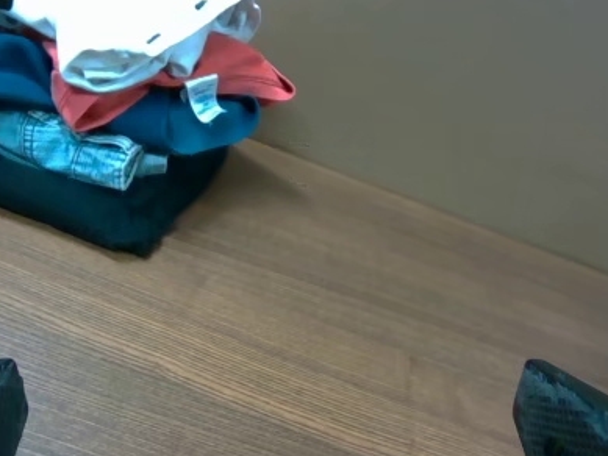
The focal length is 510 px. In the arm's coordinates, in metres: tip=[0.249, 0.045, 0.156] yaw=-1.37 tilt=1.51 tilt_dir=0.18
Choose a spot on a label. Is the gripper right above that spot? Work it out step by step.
Label: at (202, 88)
Spot straight below the gripper: below the image
Gap right in the image ≈ -0.041 m
Gap up in the image ≈ 0.341 m
Image right, in the arm's axes = (cos(yaw), sin(yaw)) = (cos(-1.37), sin(-1.37)) = (0.199, -0.980)
Image up, in the arm's axes = (-sin(yaw), cos(yaw)) = (0.980, 0.199)
Move = gap right × image right + gap up × image up = -0.041 × (0.199, -0.980) + 0.341 × (0.980, 0.199) = (0.326, 0.108) m
Goal = tip + move = (0.249, 0.045) + (0.326, 0.108) = (0.575, 0.153) m
Length of the move = √(0.326² + 0.108²) = 0.343 m
Lined up (within 0.02 m)? 0.343 ≥ 0.02, so no
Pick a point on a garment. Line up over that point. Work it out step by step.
Garment: at (122, 220)
Spot straight below the gripper: below the image
Gap right in the image ≈ -0.068 m
Gap up in the image ≈ 0.253 m
Image right, in the arm's axes = (cos(yaw), sin(yaw)) = (cos(-1.37), sin(-1.37)) = (0.199, -0.980)
Image up, in the arm's axes = (-sin(yaw), cos(yaw)) = (0.980, 0.199)
Move = gap right × image right + gap up × image up = -0.068 × (0.199, -0.980) + 0.253 × (0.980, 0.199) = (0.234, 0.117) m
Goal = tip + move = (0.249, 0.045) + (0.234, 0.117) = (0.483, 0.162) m
Length of the move = √(0.234² + 0.117²) = 0.262 m
Lined up before the move (within 0.02 m)? 0.262 ≥ 0.02, so no
